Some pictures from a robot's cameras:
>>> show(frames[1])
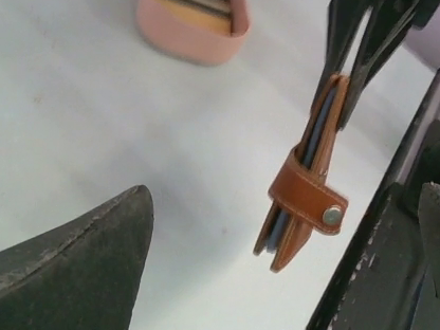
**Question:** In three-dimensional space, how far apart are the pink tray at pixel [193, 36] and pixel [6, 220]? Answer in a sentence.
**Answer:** The distance from the pink tray at pixel [193, 36] to pixel [6, 220] is 8.3in.

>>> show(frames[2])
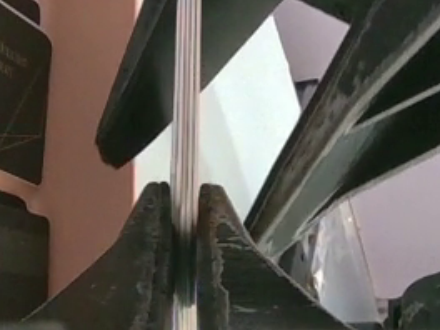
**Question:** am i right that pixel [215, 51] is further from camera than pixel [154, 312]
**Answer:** Yes

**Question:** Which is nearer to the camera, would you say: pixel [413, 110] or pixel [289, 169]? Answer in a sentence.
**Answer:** For pixel [413, 110] versus pixel [289, 169], closer to the camera is pixel [289, 169].

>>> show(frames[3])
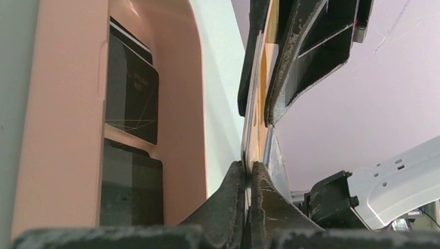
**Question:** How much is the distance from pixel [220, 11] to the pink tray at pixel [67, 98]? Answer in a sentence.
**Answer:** The distance separating pixel [220, 11] and the pink tray at pixel [67, 98] is roughly 13.9in.

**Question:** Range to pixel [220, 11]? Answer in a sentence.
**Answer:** The camera is separated from pixel [220, 11] by 17.6in.

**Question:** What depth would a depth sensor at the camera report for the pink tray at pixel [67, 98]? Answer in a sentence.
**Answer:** In camera coordinates, the pink tray at pixel [67, 98] has a depth of 5.2in.

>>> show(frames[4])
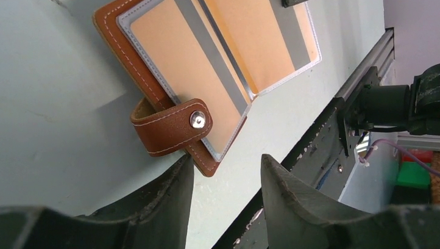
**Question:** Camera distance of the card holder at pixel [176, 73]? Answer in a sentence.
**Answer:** The distance between the lens and the card holder at pixel [176, 73] is 5.6in.

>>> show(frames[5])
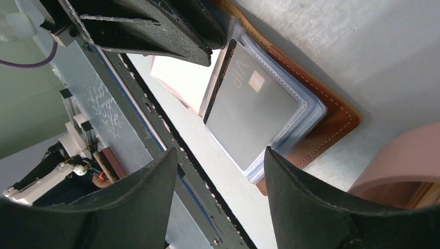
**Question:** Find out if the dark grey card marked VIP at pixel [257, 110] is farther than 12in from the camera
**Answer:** No

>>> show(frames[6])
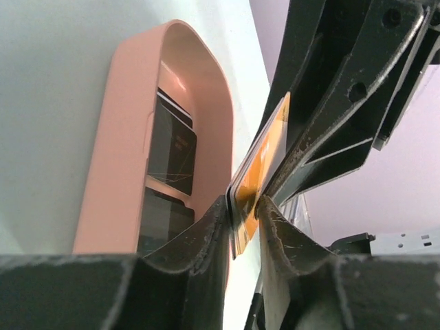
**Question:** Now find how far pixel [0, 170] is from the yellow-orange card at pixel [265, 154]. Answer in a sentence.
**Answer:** The segment joining the yellow-orange card at pixel [265, 154] and pixel [0, 170] has a length of 4.4in.

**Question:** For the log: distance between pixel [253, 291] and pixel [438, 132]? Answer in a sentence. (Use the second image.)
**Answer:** Pixel [253, 291] and pixel [438, 132] sit about 4.2in from each other.

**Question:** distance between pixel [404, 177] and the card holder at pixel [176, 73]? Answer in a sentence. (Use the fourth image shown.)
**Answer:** distance from pixel [404, 177] to the card holder at pixel [176, 73] is roughly 30.8in

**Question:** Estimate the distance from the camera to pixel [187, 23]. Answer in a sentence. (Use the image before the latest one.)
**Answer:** The picture puts pixel [187, 23] at a depth of 5.3in.

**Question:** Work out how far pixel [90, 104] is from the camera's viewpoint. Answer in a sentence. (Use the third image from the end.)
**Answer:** Looking through the camera, pixel [90, 104] is about 4.8in away.

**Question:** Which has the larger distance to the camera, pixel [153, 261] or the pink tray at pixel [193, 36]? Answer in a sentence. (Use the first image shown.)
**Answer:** Between pixel [153, 261] and the pink tray at pixel [193, 36], the greater distance from the camera belongs to the pink tray at pixel [193, 36].

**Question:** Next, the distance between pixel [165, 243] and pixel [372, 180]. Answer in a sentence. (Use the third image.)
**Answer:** Pixel [165, 243] and pixel [372, 180] sit about 15.6in from each other.

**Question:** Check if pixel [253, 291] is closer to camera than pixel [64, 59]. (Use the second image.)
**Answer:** Yes

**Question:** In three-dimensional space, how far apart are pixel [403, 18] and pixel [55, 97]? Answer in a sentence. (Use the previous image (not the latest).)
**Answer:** Between pixel [403, 18] and pixel [55, 97], the distance is 70.8in.

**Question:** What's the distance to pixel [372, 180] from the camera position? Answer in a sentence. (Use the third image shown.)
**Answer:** The distance between the camera and pixel [372, 180] comes out to 14.8in.

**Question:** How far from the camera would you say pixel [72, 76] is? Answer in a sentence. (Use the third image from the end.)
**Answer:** Pixel [72, 76] has a depth from the camera of 4.5in.

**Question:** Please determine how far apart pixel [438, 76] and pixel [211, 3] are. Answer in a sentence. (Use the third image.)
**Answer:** The vector from pixel [438, 76] to pixel [211, 3] has a length of 18.3in.

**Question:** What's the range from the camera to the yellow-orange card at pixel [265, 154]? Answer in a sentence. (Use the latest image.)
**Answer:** From where the picture was taken, the yellow-orange card at pixel [265, 154] is about 5.4in away.

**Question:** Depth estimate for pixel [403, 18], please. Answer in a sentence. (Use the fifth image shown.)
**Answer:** Pixel [403, 18] has a depth from the camera of 3.3in.

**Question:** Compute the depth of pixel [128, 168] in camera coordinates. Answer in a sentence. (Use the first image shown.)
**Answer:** The range from the camera to pixel [128, 168] is 13.3in.

